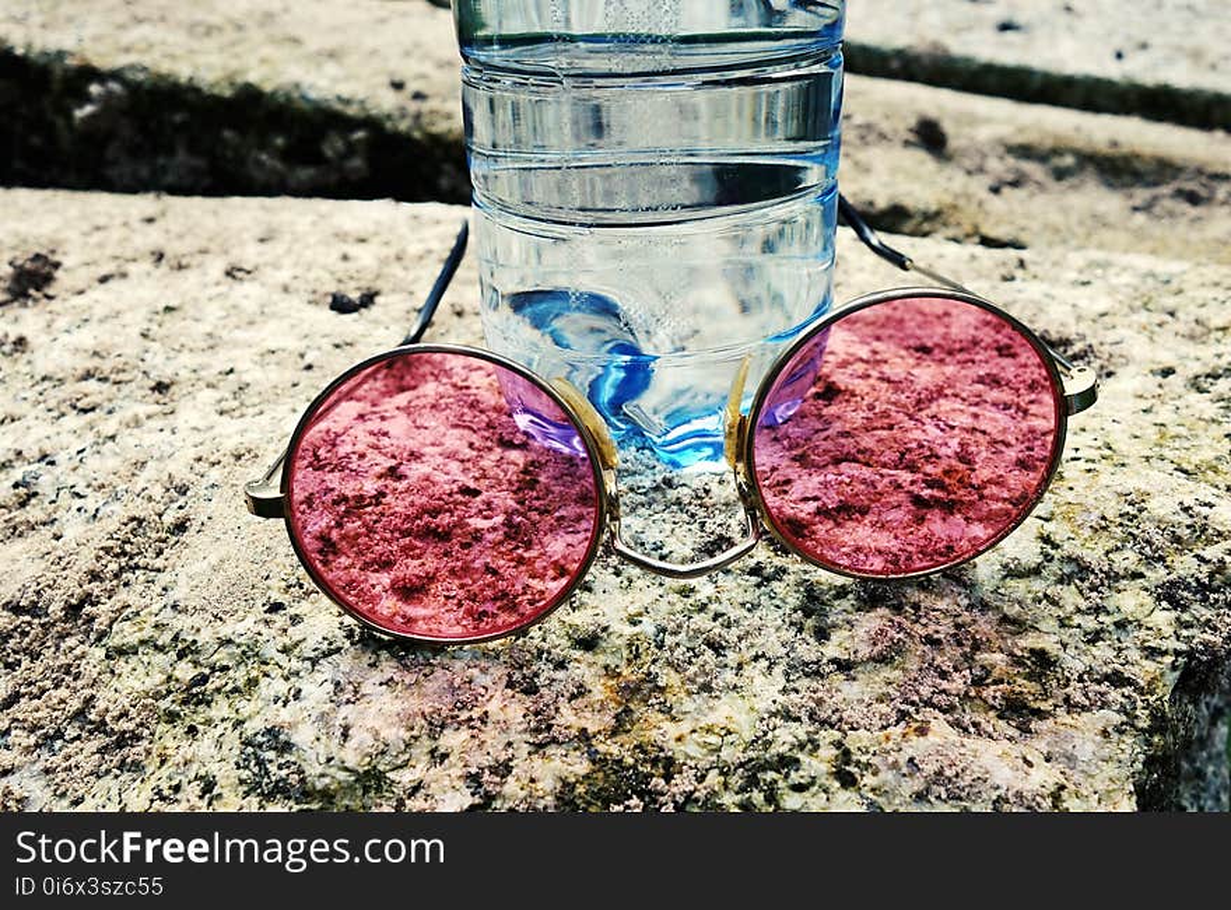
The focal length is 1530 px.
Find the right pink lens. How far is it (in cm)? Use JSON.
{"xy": [442, 497], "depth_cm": 24.9}
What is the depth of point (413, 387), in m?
0.270
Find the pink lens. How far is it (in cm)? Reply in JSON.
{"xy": [907, 437], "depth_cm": 26.2}
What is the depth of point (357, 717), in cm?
22.9
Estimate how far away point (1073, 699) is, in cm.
22.9
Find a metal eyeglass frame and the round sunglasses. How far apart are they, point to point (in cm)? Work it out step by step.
Metal eyeglass frame: pixel (740, 427), depth: about 24.4 cm
Round sunglasses: pixel (539, 458), depth: about 25.8 cm
Gap in the image plane: about 3.3 cm
Depth gap = 25.8 - 24.4 = 1.4 cm
Distance = sqrt(gap in the image plane^2 + depth gap^2) = sqrt(3.3^2 + 1.4^2) = 3.6 cm
